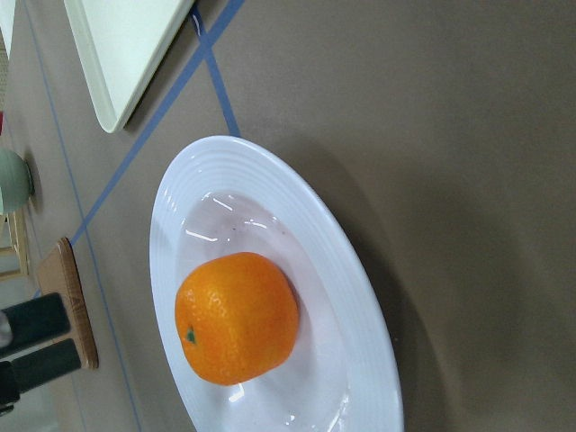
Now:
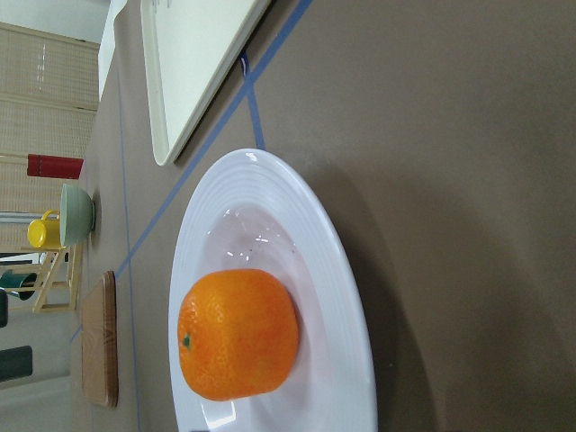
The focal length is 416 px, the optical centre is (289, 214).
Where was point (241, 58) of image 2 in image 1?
[192, 15]
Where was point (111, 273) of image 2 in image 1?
[65, 240]
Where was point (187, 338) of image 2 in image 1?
[191, 334]
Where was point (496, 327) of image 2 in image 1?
[500, 310]
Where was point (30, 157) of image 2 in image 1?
out of view
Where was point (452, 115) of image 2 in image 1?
[451, 105]
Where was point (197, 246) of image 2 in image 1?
[175, 228]
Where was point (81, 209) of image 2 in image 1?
[15, 174]
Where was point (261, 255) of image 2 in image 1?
[246, 234]
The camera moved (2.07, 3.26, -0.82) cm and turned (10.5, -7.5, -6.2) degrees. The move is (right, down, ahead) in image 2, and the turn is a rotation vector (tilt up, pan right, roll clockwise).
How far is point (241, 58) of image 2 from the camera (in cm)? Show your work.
Same point in image 1: (192, 15)
Lens distortion: small
With the camera's turn undone = (192, 15) rotated by (-10.5, 7.5, 6.2) degrees = (269, 99)
Disparity in y = 99 - 58 = 41 px
Pixels from centre = 99 - 214 = -115 px
Depth = (focal length * move down - pixels from centre * move ahead) / disparity = (416 * 3.26 - (-115) * (-0.82)) / 41 = (1356.16 - 94.3) / 41 = 1261.86 / 41 = 30.8 cm
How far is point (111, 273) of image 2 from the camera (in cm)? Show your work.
Same point in image 1: (65, 240)
Lens distortion: small
With the camera's turn undone = (65, 240) rotated by (-10.5, 7.5, 6.2) degrees = (121, 293)
Disparity in y = 293 - 273 = 20 px
Pixels from centre = 293 - 214 = 79 px
Depth = (focal length * move down - pixels from centre * move ahead) / disparity = (416 * 3.26 - 79 * (-0.82)) / 20 = (1356.16 - (-64.78)) / 20 = 1420.94 / 20 = 71.0 cm
